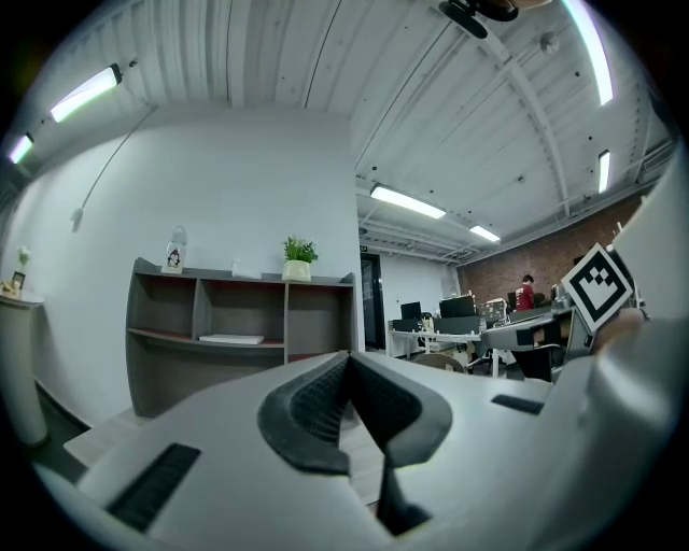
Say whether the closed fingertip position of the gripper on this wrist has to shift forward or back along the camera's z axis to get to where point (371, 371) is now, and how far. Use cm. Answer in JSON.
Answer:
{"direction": "back", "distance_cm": 2.5}

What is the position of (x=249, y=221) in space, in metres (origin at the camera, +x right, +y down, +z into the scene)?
(-0.429, -0.236, 0.646)

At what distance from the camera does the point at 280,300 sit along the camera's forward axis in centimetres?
61.5

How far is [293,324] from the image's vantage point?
0.607 meters

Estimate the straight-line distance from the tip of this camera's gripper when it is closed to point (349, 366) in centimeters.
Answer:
1.4

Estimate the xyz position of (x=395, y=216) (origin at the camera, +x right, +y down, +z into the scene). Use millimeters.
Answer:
(881, -1002, 2690)

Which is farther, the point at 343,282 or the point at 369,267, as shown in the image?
the point at 369,267

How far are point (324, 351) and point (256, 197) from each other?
769 millimetres

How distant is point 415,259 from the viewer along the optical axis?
419.2 centimetres

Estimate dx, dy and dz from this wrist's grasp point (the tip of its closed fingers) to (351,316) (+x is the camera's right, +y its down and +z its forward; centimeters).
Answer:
(1.6, 11.2, 49.7)

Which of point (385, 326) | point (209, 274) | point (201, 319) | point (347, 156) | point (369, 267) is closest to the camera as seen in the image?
point (201, 319)

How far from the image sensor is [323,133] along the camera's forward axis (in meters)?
0.970

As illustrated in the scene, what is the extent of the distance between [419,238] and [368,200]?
154.0cm

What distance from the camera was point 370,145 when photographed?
1460 mm

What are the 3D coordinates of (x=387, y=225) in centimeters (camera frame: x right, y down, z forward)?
(73.4, -85.6, 274.8)

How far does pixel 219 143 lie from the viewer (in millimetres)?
676

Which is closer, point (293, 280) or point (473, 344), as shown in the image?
point (293, 280)

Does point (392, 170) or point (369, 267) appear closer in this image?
point (392, 170)

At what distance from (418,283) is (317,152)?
12.829ft

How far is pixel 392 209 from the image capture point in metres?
2.494

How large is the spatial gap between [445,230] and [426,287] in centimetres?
164.0

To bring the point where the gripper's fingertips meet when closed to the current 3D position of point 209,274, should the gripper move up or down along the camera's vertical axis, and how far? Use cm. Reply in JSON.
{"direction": "up", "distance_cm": 4.9}

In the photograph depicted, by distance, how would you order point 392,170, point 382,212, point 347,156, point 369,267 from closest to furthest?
1. point 347,156
2. point 392,170
3. point 382,212
4. point 369,267

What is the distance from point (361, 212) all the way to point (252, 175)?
2.078 m

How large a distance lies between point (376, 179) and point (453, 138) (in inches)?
41.21

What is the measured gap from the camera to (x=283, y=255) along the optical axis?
2.184 feet

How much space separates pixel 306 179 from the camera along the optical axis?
31.72 inches
